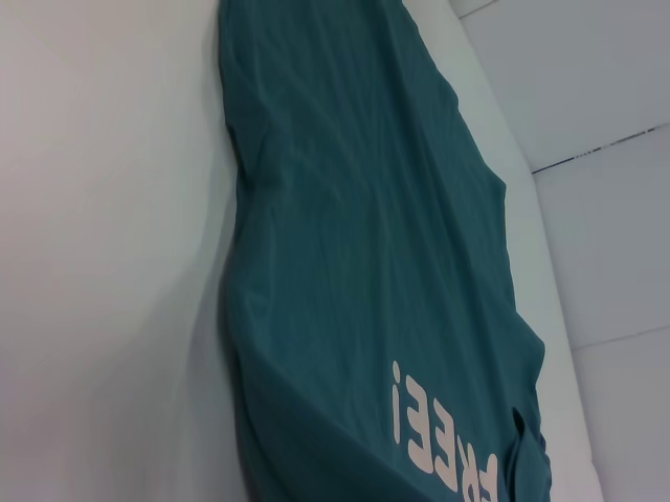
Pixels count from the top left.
Looking at this photo, what's the depth of the point at <291, 327> in mm? A rough figure will do. Number only.
Answer: 279
How far back from the point at <96, 462> is the point at <357, 212> along the optical axis in mm? A rough figure will do. Number only.
Answer: 217
Tell me: the point at <210, 73> or the point at <575, 252>, which is nearer the camera?
Answer: point at <210, 73>
whats closer to the camera the point at <46, 368> or the point at <264, 107>
Answer: point at <46, 368>
Give me the direct distance from the point at <357, 212> to the point at <575, 252>. Answer in mm. A rough figure will do. Number only.
Answer: 815
Give me the direct distance from the point at <210, 73> to the point at <46, 368>. Answer in mm. A rough figure will do. Number only.
Answer: 170
